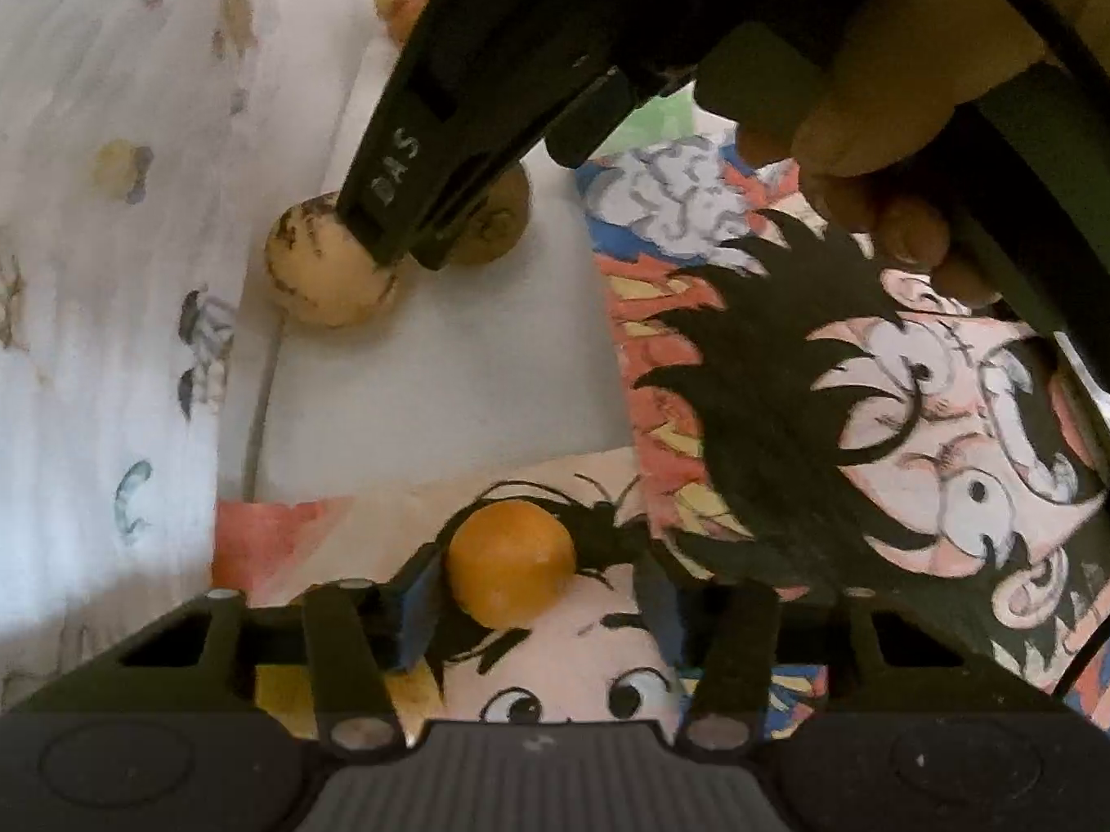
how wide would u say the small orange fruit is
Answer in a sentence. Width-wise, the small orange fruit comes in at 0.03m.
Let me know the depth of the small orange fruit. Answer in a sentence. The distance from the camera to the small orange fruit comes out to 0.15m.
